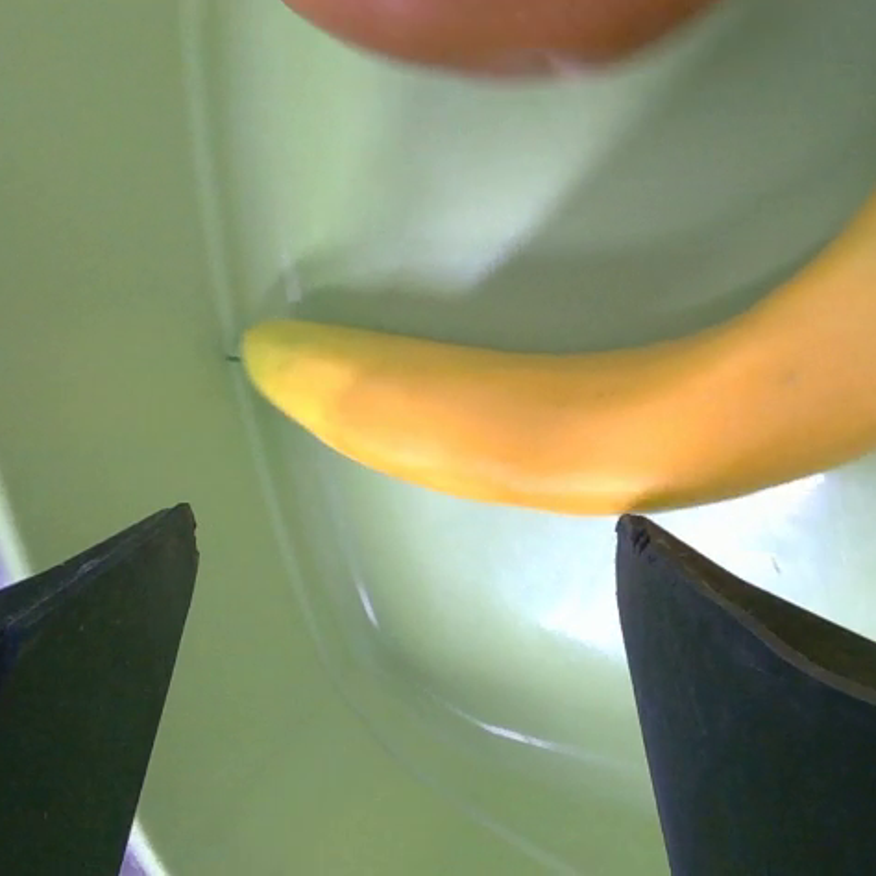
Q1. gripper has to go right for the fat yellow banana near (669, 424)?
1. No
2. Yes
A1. 2. Yes

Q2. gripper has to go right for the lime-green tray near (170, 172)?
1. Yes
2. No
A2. 2. No

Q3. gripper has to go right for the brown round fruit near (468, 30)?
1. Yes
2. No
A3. 1. Yes

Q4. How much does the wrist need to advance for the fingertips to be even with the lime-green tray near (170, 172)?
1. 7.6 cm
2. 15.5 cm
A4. 1. 7.6 cm

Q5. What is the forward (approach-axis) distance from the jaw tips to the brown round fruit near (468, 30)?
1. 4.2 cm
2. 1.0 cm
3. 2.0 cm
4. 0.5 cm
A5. 1. 4.2 cm

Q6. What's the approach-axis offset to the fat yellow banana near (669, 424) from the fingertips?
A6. 0.5 cm.

